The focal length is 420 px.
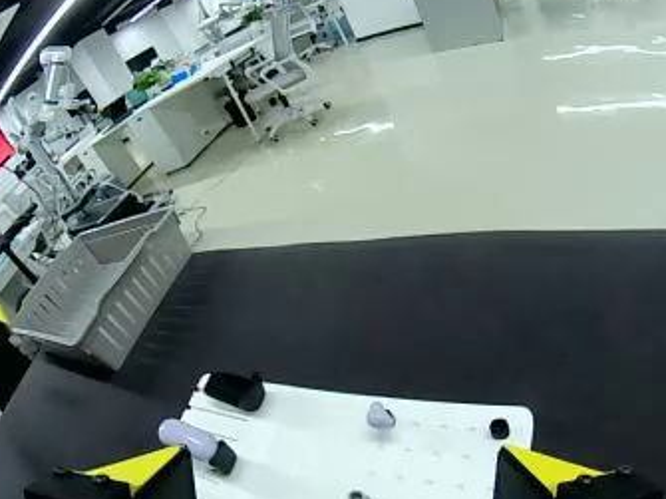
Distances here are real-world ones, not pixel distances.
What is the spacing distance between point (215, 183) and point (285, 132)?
2.363ft

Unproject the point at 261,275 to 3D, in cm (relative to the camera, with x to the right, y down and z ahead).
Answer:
(-8.3, 2.9, 48.5)

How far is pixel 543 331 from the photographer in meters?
0.280

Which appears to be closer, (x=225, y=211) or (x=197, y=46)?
(x=225, y=211)

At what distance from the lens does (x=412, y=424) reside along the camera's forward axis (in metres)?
0.262

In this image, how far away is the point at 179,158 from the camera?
12.714 feet

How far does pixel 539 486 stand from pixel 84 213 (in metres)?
2.821

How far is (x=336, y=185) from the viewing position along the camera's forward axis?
231.0 cm

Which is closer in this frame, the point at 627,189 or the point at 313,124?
the point at 627,189

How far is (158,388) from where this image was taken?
0.410 m

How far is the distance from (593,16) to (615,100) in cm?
228.6

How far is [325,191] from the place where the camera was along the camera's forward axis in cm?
231.4

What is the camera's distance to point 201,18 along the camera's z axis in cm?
472.3

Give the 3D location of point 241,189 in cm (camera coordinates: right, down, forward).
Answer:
(-62.7, -41.8, 284.1)

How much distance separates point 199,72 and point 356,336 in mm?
3893

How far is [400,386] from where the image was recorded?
0.298 meters

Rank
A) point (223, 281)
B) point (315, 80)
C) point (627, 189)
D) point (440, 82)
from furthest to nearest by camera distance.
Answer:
1. point (315, 80)
2. point (440, 82)
3. point (627, 189)
4. point (223, 281)

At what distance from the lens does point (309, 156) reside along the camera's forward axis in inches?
109.59

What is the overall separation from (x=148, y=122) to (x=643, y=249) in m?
4.134

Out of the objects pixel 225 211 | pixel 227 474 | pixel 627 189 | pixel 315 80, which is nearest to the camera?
pixel 227 474

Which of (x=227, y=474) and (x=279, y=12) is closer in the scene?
(x=227, y=474)

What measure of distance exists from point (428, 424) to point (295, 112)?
10.903 feet

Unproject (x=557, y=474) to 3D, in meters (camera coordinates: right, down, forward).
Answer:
(0.049, 0.048, 0.072)
